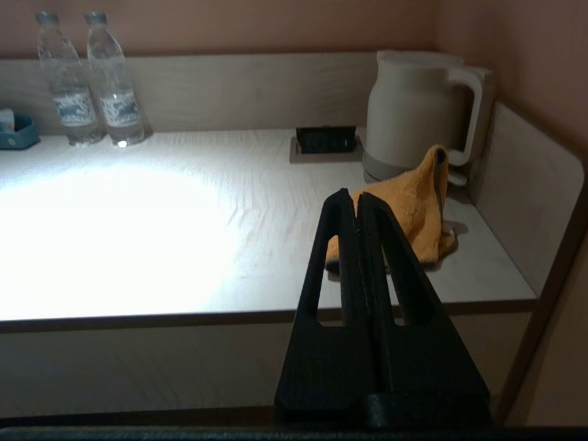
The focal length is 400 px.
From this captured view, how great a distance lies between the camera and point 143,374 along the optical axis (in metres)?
0.456

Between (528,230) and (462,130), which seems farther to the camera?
(462,130)

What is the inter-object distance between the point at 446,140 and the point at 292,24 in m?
0.406

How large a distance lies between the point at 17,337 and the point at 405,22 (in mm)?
767

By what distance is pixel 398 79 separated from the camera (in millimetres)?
505

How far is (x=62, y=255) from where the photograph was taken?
0.507 metres

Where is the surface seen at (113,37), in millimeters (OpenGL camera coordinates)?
(-316, 322, -721)

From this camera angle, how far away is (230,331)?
1.369 feet

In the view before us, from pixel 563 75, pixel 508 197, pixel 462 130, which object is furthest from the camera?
pixel 462 130

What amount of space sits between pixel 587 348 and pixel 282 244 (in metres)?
0.340

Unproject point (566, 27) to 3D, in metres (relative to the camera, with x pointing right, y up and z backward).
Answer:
(0.261, 0.186, -0.354)

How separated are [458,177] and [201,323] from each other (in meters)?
0.379

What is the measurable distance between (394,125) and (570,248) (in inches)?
10.63

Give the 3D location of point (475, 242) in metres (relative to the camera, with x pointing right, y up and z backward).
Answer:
(0.223, -0.027, -0.467)

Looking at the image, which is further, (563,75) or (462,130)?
(462,130)

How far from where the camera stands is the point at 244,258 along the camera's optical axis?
0.480 meters

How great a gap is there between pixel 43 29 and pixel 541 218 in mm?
830

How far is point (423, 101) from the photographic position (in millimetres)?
501

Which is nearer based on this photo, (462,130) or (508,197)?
(508,197)

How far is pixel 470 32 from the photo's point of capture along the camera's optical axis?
57.5 cm

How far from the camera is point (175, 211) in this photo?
0.580 metres

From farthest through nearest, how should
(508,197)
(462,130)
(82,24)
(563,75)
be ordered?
(82,24)
(462,130)
(508,197)
(563,75)

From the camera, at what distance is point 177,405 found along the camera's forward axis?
1.601 feet
